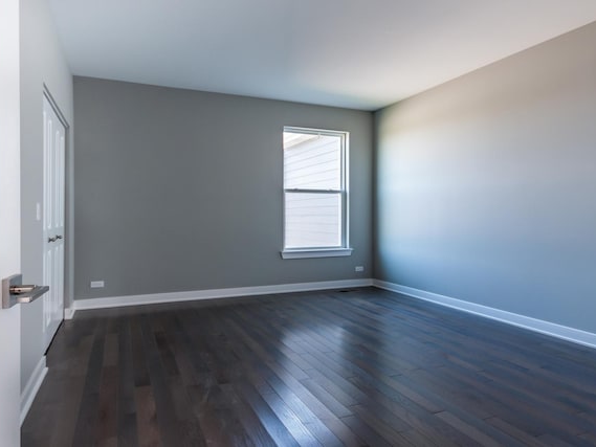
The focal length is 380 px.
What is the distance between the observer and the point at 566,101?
3.45 m

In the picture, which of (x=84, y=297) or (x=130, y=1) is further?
(x=84, y=297)

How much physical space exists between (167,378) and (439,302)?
3.42 metres

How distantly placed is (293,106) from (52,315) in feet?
12.7

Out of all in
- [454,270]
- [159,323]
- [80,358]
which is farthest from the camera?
[454,270]

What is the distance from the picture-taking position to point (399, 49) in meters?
3.72

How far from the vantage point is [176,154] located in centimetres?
480

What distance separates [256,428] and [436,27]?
10.8ft

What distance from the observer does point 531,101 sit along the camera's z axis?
3717mm

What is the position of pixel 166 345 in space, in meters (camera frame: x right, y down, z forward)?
(-1.09, 1.01, 3.17)

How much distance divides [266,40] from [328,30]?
0.58 metres

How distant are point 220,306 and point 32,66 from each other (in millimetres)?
3030

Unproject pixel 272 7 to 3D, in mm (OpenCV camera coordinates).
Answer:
(-197, -1678, 2988)

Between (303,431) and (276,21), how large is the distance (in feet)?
9.88

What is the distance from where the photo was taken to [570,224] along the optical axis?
341 cm

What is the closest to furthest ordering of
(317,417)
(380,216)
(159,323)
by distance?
(317,417)
(159,323)
(380,216)

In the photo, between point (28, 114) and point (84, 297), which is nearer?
point (28, 114)

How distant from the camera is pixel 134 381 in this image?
8.13 ft

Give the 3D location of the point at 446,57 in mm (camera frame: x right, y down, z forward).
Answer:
(1491, -1672, 3883)

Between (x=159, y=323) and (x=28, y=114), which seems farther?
(x=159, y=323)

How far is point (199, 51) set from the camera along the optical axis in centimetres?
376

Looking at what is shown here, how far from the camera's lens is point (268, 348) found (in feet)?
10.4

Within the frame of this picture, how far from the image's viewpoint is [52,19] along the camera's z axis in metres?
3.08
